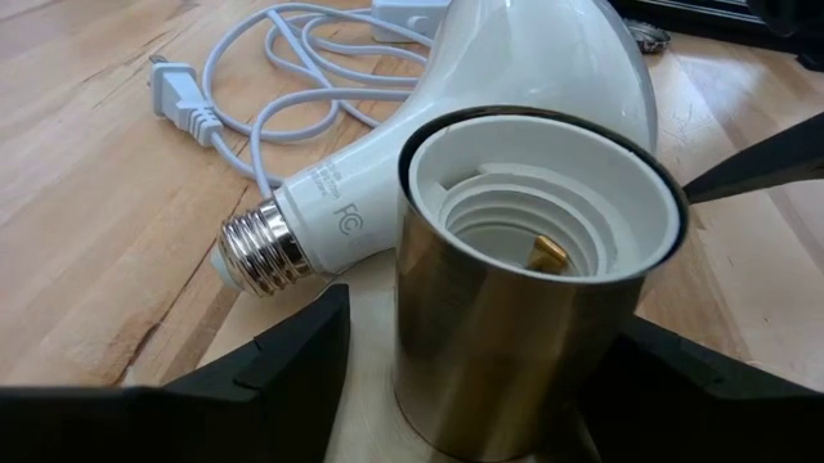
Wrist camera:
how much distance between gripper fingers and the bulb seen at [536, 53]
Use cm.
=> The gap between the jaw tips and the bulb seen at [536, 53] is about 7.5cm.
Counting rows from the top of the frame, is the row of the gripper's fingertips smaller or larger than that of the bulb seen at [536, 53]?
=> The row number is larger for the gripper's fingertips.
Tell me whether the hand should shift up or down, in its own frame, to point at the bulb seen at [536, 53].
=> In the gripper frame, pointing straight at the bulb seen at [536, 53] requires the gripper to move up.
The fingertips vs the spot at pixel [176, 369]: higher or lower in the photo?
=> The fingertips are higher in the photo.
